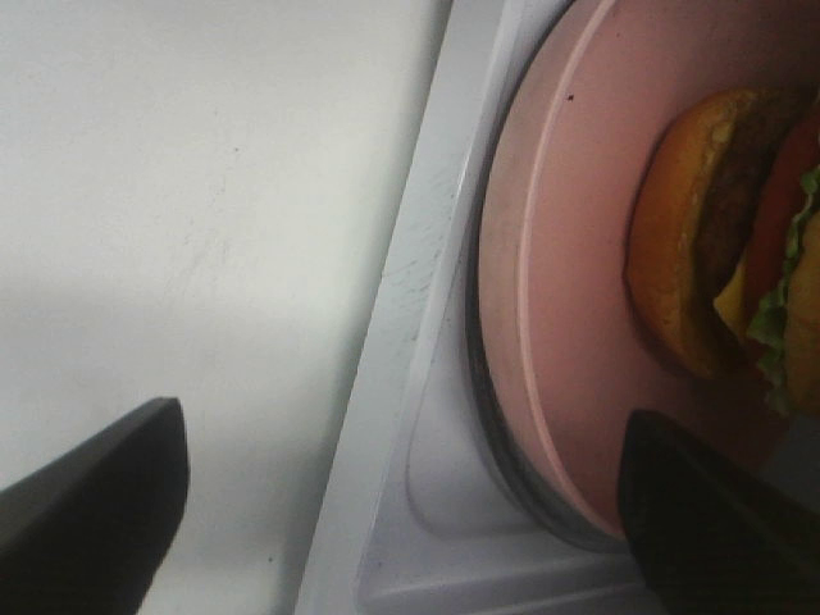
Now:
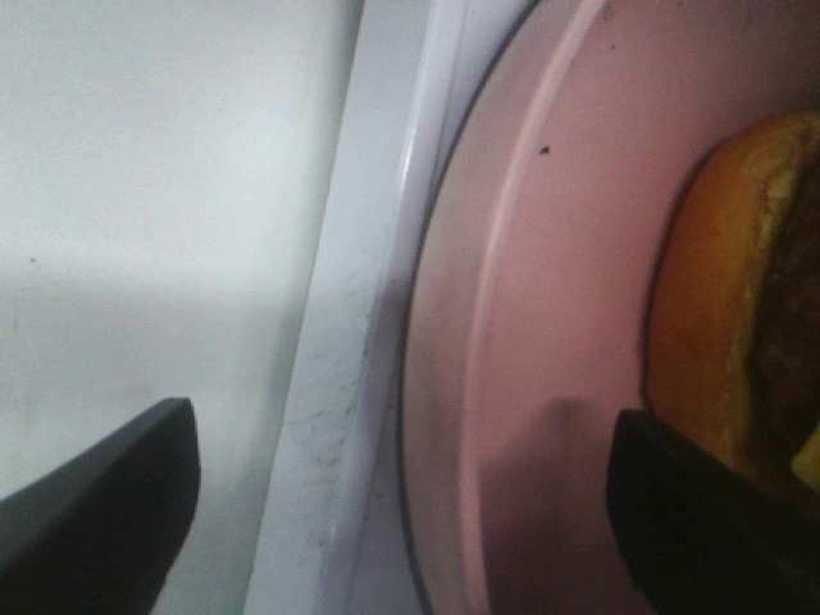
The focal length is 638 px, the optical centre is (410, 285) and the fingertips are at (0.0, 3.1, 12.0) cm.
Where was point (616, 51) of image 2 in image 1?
[620, 38]
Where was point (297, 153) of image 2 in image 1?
[397, 96]
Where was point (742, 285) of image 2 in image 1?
[692, 193]
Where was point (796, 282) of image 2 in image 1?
[725, 191]
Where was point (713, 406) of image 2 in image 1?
[668, 275]
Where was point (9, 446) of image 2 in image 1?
[211, 272]
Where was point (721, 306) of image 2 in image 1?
[678, 206]
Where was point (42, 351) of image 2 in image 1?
[237, 209]
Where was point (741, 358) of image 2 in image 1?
[688, 243]
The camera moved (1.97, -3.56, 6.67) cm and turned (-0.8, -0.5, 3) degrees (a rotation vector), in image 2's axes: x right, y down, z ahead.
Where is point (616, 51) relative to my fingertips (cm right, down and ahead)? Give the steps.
Match in image 1: (620, 38)
Lens distortion: small
With the camera's turn undone = (620, 38) rotated by (0.8, 0.5, -3) degrees = (614, 16)
Disparity in y = 16 − 51 = -35 px
Pixels from centre = 16 − 285 = -269 px
Depth = (focal length × move down − pixels from centre × move ahead) / disparity = (638 × (-3.56) − (-269) × 6.67) / (-35) = (-2271.28 − (-1794.23)) / (-35) = -477.05 / (-35) = 13.6 cm
Right of the camera = (x − centre x) × depth / focal length = (616 − 410) × 13.6 / 638 = 4.4 cm
Down from the camera = (y − centre y) × depth / focal length = (51 − 285) × 13.6 / 638 = -5.0 cm
Offset = (right, down, depth) − fingertips = (4.4, -5.0, 13.6) − (0.0, 3.1, 12.0) = (4.4, -8.1, 1.6) cm
Between the fingers? no
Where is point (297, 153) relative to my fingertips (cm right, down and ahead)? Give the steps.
Match in image 1: (397, 96)
Lens distortion: small
With the camera's turn undone = (397, 96) rotated by (0.8, 0.5, -3) degrees = (392, 87)
Disparity in x = 392 − 297 = 95 px
Pixels from centre = 392 − 410 = -18 px
Depth = (focal length × move right − pixels from centre × move ahead) / disparity = (638 × 1.97 − (-18) × 6.67) / 95 = (1256.86 − (-120.06)) / 95 = 1376.92 / 95 = 14.5 cm
Right of the camera = (x − centre x) × depth / focal length = (297 − 410) × 14.5 / 638 = -2.6 cm
Down from the camera = (y − centre y) × depth / focal length = (153 − 285) × 14.5 / 638 = -3.0 cm
Offset = (right, down, depth) − fingertips = (-2.6, -3.0, 14.5) − (0.0, 3.1, 12.0) = (-2.6, -6.1, 2.5) cm
Between the fingers? no
